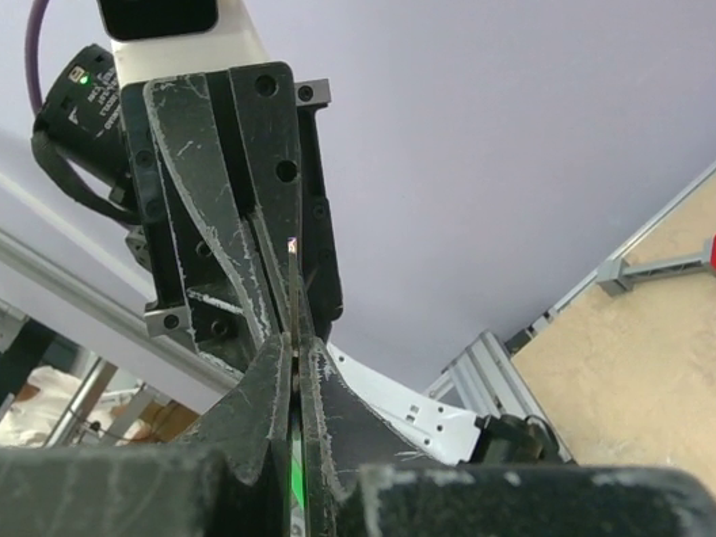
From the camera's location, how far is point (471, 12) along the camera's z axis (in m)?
0.712

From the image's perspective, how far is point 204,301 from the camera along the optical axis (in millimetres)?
213

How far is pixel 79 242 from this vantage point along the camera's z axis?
85.7 centimetres

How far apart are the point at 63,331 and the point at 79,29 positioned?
506 mm

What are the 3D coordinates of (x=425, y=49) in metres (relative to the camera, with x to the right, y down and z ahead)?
(0.080, -0.266, 0.730)

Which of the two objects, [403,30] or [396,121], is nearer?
[403,30]

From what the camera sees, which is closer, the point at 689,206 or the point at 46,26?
the point at 46,26

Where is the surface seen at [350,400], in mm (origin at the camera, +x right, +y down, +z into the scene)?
(-1, 22, 99)

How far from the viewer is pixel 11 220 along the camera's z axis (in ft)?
2.768

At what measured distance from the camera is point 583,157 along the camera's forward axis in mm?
802

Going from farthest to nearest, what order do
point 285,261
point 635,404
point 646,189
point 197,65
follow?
1. point 646,189
2. point 635,404
3. point 197,65
4. point 285,261

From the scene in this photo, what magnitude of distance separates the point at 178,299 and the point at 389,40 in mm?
581

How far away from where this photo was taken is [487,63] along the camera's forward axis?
2.430 ft

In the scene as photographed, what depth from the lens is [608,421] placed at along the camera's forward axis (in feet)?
2.220

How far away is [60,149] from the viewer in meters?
0.275

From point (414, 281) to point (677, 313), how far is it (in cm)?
33.6

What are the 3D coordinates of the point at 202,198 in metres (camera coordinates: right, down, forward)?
(-0.051, -0.023, 0.189)

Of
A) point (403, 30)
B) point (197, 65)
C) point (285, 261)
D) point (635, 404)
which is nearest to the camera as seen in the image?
point (285, 261)

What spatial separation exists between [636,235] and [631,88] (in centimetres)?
19.2

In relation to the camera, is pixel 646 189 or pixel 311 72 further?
pixel 646 189

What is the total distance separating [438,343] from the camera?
93.5cm

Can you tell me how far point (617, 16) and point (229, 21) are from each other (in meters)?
0.647

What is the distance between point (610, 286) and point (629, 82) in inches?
10.02
